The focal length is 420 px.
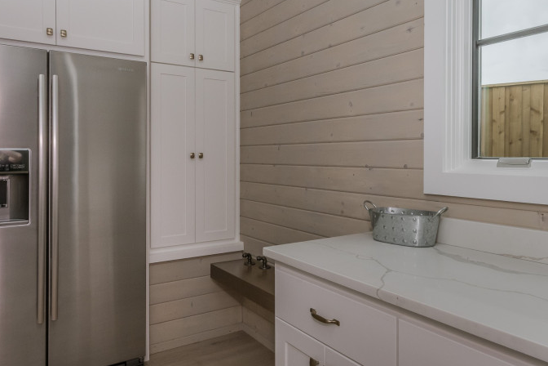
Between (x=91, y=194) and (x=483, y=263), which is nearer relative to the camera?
(x=483, y=263)

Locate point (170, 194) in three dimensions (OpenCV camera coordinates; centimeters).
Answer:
(-66, 7, 269)

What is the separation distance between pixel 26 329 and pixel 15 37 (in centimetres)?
148

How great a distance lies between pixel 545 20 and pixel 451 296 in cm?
102

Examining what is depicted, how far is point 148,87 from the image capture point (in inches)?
98.8

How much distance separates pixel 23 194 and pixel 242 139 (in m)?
1.38

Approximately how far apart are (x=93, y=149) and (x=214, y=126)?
0.85 m

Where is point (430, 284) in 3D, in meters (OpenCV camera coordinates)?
(0.41, 0.26, 1.11)

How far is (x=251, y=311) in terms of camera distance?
9.65 feet

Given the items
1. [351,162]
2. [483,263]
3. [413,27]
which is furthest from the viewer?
[351,162]

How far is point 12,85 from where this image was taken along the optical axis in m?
2.03

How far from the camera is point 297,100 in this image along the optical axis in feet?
7.81

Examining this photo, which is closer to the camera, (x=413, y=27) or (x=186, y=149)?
(x=413, y=27)

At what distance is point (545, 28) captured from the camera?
136 centimetres

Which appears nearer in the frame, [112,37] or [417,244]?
[417,244]

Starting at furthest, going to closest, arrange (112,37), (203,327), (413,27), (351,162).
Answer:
(203,327), (112,37), (351,162), (413,27)

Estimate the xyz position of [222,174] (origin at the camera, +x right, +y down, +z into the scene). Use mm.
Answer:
(-360, -65, 2910)

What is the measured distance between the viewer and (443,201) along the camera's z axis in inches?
62.9

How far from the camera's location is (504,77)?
4.90 feet

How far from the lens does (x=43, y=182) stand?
2.13 meters

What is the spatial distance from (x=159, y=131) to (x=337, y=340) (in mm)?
1803

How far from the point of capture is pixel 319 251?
1542 millimetres

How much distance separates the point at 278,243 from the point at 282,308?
102cm
